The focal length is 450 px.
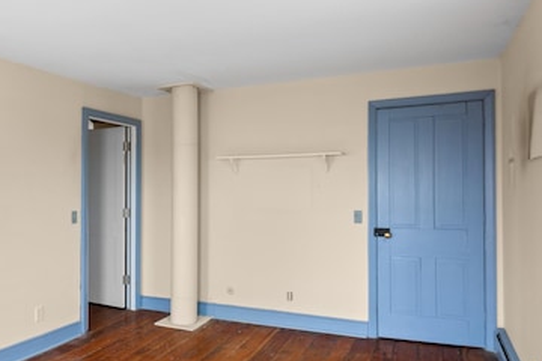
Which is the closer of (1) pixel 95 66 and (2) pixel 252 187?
(1) pixel 95 66

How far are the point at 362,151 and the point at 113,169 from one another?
2592mm

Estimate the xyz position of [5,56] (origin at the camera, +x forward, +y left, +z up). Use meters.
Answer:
(3.12, 1.98, 0.93)

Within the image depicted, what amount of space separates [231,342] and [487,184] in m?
2.46

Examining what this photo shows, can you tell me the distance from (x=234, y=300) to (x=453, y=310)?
1937 millimetres

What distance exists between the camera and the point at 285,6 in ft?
8.58

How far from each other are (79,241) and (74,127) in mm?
1035

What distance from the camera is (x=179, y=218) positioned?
431cm

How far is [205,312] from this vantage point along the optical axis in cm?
463

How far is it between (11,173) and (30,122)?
1.52ft

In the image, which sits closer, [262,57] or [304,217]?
[262,57]

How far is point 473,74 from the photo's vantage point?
401 cm

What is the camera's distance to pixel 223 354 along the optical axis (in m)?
3.61

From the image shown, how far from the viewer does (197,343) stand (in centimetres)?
383

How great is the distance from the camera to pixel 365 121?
13.9ft

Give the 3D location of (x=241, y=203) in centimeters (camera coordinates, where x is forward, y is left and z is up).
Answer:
(455, 31, -24)

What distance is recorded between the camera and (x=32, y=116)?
3399 mm

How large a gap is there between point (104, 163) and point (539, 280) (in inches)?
157

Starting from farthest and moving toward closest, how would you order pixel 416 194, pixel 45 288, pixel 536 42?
pixel 416 194 > pixel 45 288 > pixel 536 42

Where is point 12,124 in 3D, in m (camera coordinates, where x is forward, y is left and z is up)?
(3.21, 1.98, 0.44)

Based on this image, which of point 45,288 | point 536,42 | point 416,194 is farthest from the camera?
point 416,194

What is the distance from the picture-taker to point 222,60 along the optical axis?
143 inches

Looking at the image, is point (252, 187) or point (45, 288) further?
point (252, 187)
